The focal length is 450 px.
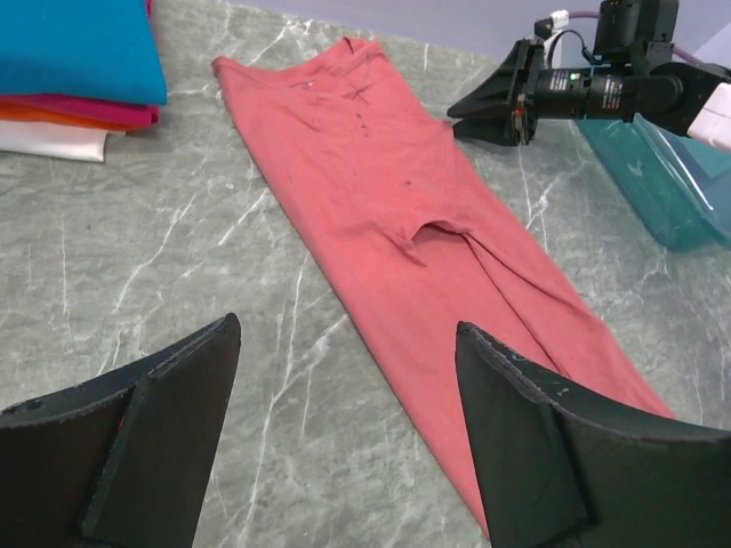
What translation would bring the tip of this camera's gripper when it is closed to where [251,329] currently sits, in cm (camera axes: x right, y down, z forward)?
(-9.1, 2.8, 23.7)

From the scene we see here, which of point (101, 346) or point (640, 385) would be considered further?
point (640, 385)

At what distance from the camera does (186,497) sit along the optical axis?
10.8 cm

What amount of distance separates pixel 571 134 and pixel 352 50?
14.57 inches

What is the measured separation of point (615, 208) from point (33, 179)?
2.328 feet

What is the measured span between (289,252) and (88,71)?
0.702 feet

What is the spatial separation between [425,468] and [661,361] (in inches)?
14.43

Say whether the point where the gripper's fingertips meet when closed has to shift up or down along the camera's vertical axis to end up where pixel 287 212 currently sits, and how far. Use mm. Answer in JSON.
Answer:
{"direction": "up", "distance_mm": 81}

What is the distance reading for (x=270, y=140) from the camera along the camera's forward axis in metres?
0.462

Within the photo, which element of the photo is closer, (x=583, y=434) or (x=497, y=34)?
(x=583, y=434)

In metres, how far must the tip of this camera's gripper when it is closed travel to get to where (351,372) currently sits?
0.262

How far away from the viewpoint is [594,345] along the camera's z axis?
514mm

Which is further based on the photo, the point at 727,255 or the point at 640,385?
the point at 727,255

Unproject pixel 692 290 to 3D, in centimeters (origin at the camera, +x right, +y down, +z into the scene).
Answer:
(47.8, 2.0, 64.3)

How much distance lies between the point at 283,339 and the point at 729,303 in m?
0.676

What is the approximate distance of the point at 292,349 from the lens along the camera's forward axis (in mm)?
392

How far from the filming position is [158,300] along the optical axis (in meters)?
0.368

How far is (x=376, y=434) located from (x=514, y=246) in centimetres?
28.5

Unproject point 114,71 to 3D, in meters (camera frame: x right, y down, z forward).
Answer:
(-0.195, -0.161, 0.346)

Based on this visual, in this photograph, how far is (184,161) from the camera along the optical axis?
430 millimetres

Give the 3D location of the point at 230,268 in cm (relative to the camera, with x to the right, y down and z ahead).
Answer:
(-12.0, -0.7, 40.2)

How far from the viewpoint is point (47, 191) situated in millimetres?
372

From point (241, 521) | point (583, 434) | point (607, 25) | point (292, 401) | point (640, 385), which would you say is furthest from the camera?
point (640, 385)

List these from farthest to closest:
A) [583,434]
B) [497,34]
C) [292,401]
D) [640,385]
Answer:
1. [497,34]
2. [640,385]
3. [292,401]
4. [583,434]

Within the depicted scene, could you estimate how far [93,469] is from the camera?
7.1 cm

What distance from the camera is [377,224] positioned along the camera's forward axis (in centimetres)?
46.7

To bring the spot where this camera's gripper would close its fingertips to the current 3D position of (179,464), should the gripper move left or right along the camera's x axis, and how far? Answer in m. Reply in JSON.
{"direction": "left", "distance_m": 0.037}
